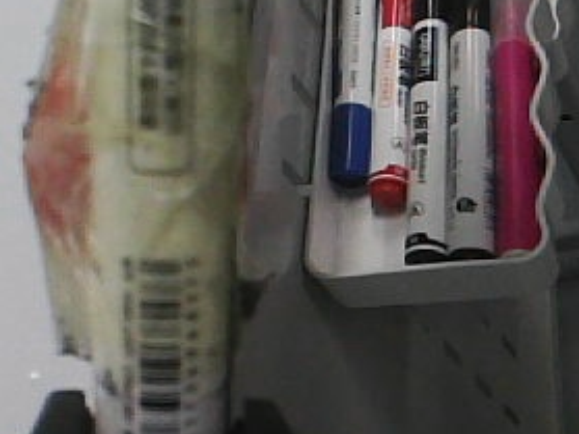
**How far back from the lens is the surface at (488, 158)? Use cm.**
approximately 39.2 cm

**In this picture, how far from the camera is the surface at (196, 412)? Use cm.**
approximately 9.8 cm

**What's the range from the camera to the surface at (102, 360)? Use cm.**
approximately 9.6 cm

**Quick one: depth of the surface at (540, 96)? Use cm.**
approximately 39.1 cm

**Farther one, the surface at (28, 15) or the surface at (156, 7)?**
the surface at (28, 15)

